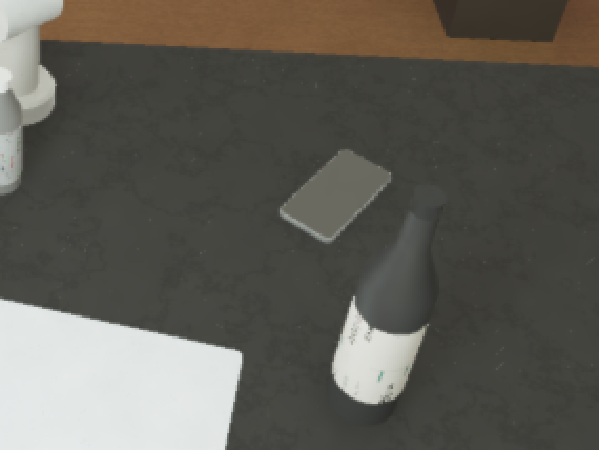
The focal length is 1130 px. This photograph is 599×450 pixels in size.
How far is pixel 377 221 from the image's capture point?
1.427 metres

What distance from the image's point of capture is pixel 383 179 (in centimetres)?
147.1

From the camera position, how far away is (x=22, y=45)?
1.365m

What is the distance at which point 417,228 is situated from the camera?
3.399 ft

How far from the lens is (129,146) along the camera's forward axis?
1445 mm

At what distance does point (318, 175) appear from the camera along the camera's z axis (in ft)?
4.775

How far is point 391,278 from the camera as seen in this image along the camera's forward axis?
1.071 metres

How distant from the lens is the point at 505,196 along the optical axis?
1.501 m

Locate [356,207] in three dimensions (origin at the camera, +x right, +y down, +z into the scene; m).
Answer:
(0.070, -0.023, 1.427)

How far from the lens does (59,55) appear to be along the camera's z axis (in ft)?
5.080
